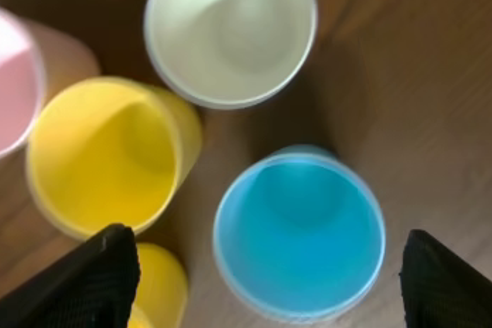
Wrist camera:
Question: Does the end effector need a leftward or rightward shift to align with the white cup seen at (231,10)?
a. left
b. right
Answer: a

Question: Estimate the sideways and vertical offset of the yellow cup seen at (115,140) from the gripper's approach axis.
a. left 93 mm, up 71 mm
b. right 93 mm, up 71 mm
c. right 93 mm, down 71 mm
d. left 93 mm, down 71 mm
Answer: d

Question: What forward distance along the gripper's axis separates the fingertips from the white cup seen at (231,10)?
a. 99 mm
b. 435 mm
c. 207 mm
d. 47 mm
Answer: c

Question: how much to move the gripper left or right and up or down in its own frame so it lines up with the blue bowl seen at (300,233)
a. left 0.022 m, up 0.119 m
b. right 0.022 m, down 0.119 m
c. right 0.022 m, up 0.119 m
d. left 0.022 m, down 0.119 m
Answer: b

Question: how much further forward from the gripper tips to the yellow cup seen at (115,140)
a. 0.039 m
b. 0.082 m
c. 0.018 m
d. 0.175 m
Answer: d

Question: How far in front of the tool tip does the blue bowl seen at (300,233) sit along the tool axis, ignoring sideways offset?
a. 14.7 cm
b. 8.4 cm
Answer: a

